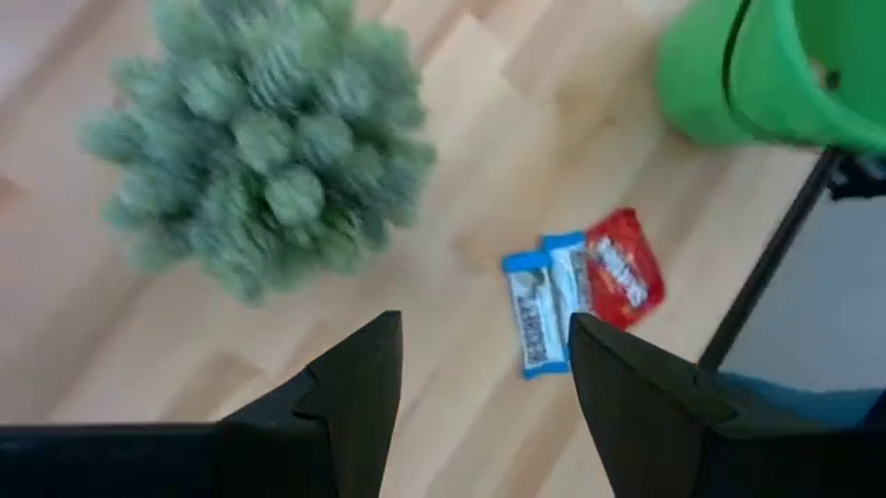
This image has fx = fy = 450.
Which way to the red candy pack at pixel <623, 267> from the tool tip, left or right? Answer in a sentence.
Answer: Relative to the end effector, the red candy pack at pixel <623, 267> falls on the right.
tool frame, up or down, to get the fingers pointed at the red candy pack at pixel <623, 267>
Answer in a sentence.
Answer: In gripper coordinates, the vertical direction toward the red candy pack at pixel <623, 267> is down.
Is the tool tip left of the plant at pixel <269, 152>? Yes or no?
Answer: No
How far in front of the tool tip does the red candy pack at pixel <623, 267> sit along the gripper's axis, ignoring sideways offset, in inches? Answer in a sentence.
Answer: Only counting the approach direction, the red candy pack at pixel <623, 267> is forward of the fingertip plane by 8.8 inches.
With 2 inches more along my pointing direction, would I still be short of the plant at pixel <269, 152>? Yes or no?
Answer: Yes
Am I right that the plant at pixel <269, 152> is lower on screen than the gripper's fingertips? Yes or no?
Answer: No.
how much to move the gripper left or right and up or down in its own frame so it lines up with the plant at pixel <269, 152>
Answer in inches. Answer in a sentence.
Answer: Aligning the claw with the plant at pixel <269, 152> in the gripper's own frame takes 2.9 inches left and 1.4 inches up.
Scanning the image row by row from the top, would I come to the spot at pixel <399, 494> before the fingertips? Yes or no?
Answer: No.
